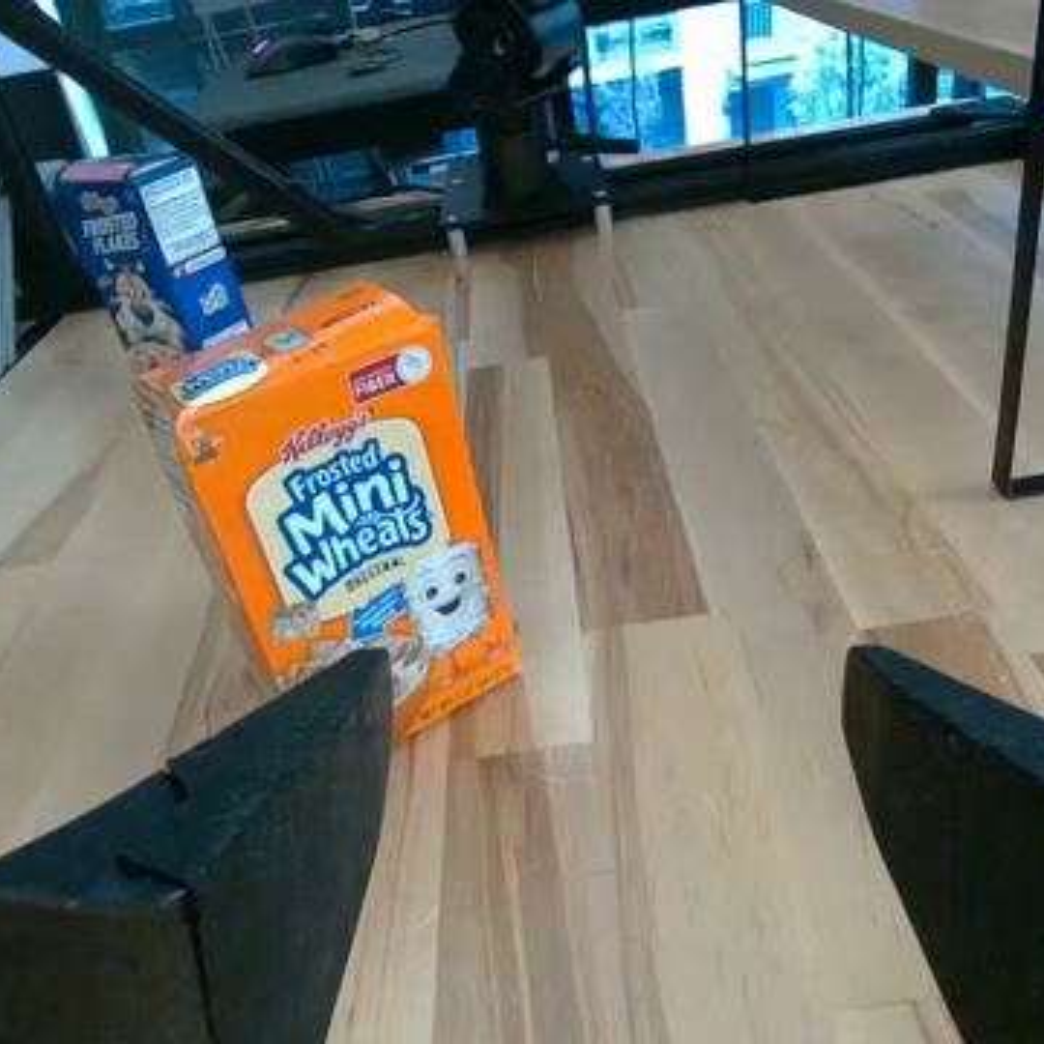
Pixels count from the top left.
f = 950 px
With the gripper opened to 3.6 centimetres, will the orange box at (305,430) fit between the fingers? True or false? False
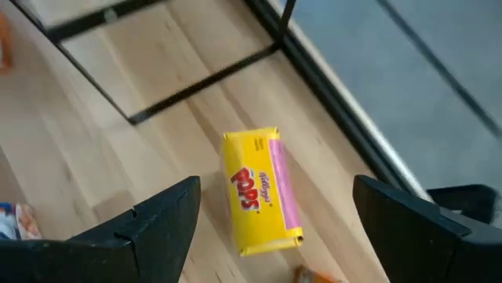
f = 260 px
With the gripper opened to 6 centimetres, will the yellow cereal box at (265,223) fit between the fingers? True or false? True
